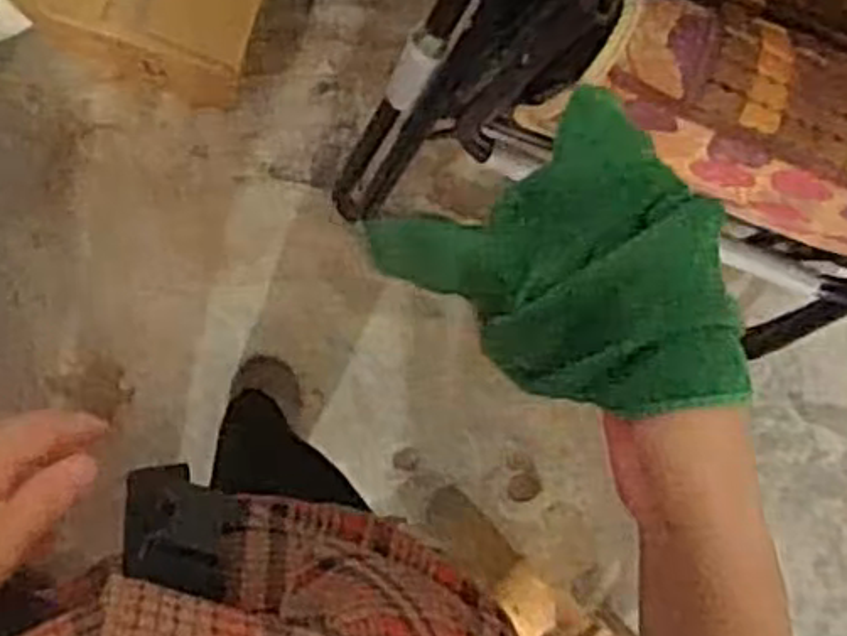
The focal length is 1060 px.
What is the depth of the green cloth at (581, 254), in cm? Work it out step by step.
Opposite edges: (365, 228), (748, 397)
Actual span ≈ 19.0 cm
Span in pixels = √((748 - 365)² + (397 - 228)²) = 419 px
Distance = focal length · actual span / span in pixels = 1060 · 19.0 / 419 = 48.1 cm
